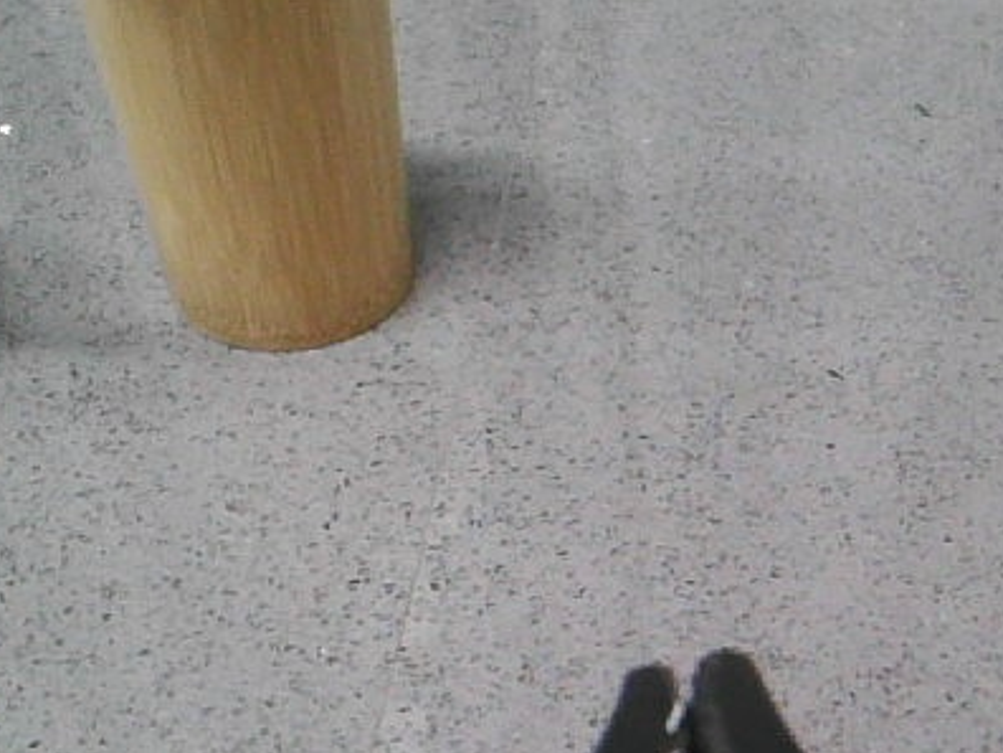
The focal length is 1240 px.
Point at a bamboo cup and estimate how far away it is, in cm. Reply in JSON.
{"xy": [241, 26], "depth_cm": 32.0}
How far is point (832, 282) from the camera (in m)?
0.451
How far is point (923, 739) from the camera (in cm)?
32.4
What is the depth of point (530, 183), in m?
0.478
